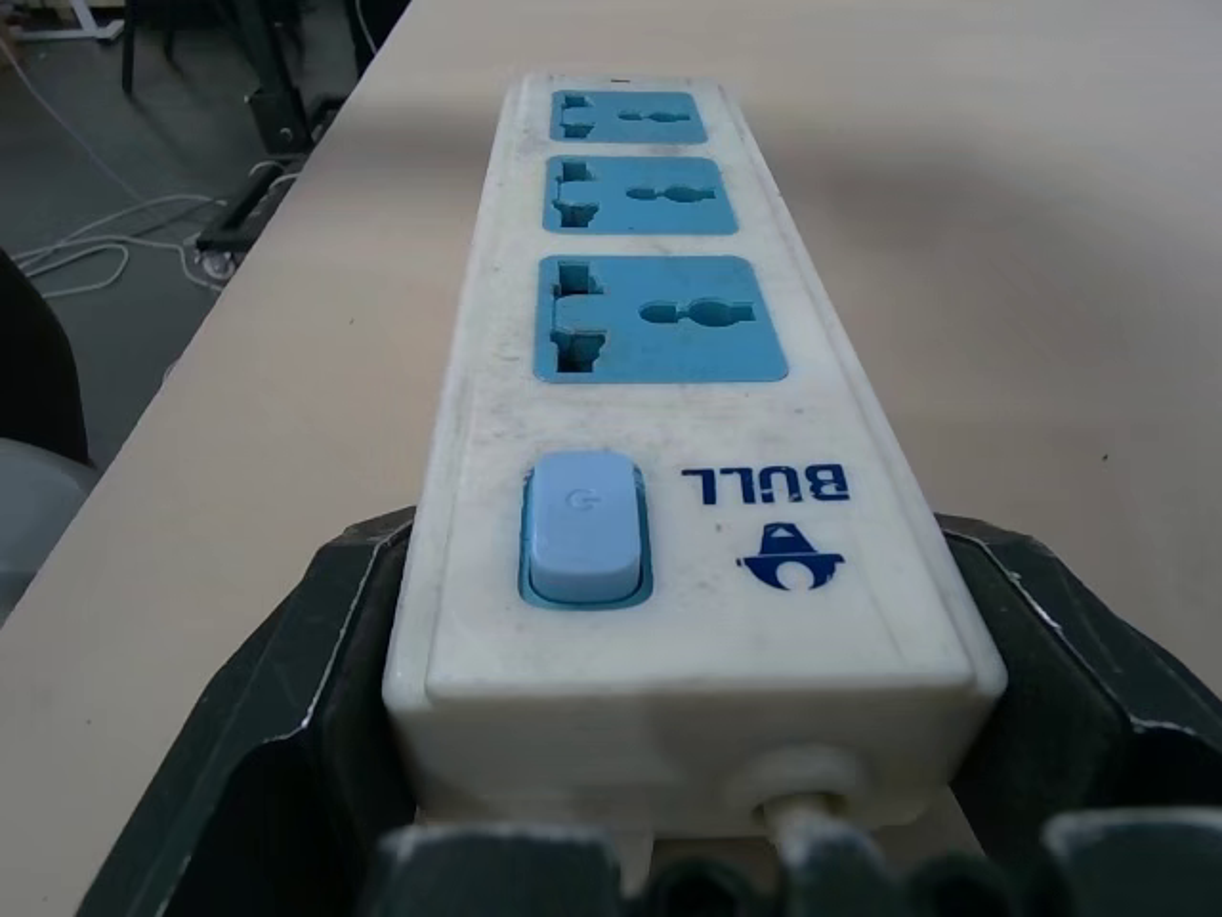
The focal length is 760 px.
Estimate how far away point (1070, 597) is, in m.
0.067
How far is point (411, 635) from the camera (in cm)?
6.4
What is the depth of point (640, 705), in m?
0.062
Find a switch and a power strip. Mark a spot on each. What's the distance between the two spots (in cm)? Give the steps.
Switch: at (583, 514), depth ≈ 6.9 cm
Power strip: at (684, 602), depth ≈ 6.6 cm
Difference across the image ≈ 1.2 cm
Depth difference = 6.9 − 6.6 = 0.3 cm
Distance = √(difference across the image² + depth difference²) = √(1.2² + 0.3²) = 1.2 cm
